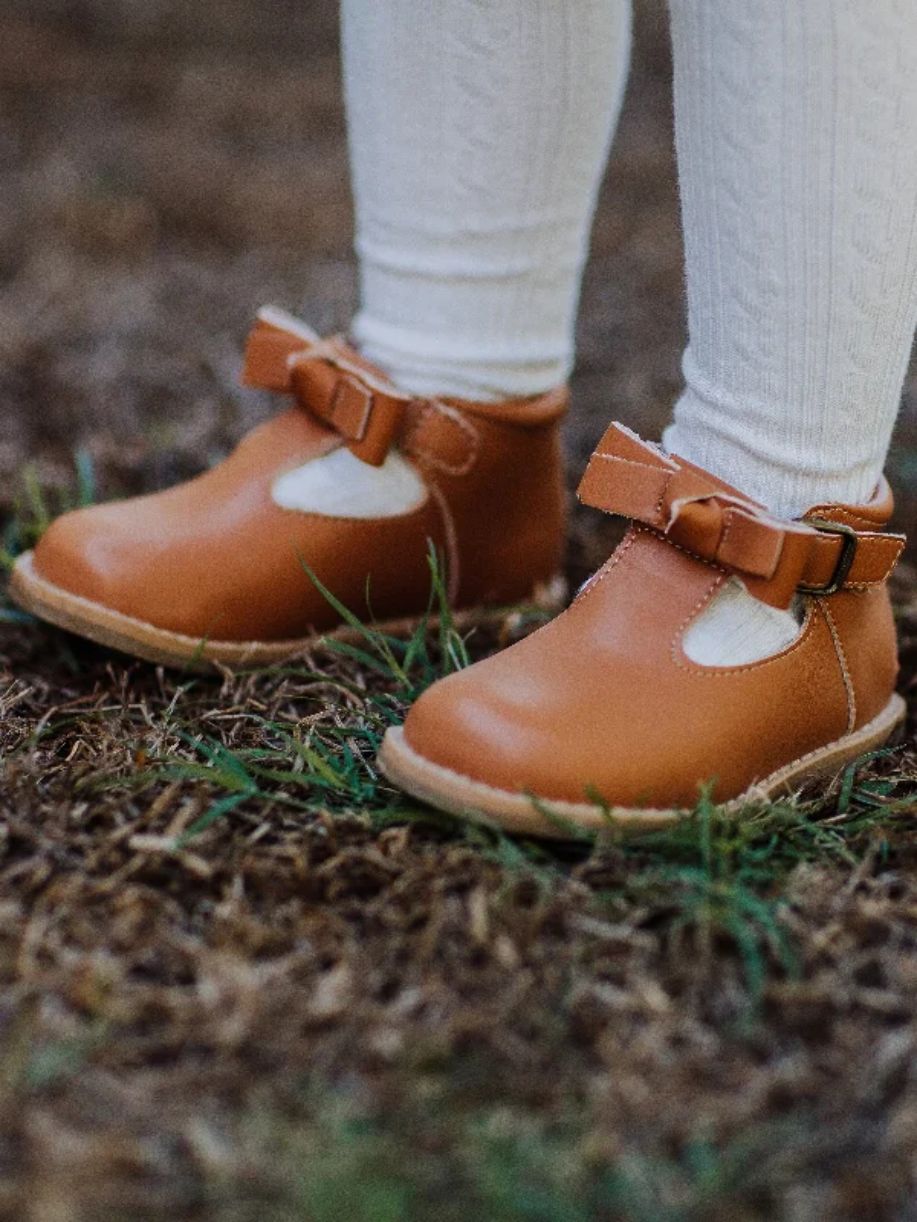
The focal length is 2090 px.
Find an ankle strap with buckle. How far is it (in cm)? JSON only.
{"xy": [732, 526], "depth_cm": 49.6}
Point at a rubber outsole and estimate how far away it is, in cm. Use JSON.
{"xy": [602, 817], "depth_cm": 48.6}
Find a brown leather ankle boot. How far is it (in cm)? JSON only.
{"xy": [332, 526], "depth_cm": 58.3}
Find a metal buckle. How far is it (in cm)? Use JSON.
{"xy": [841, 559], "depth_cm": 50.6}
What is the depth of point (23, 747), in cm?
53.4
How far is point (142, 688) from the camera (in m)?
0.58
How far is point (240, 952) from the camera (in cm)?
45.8
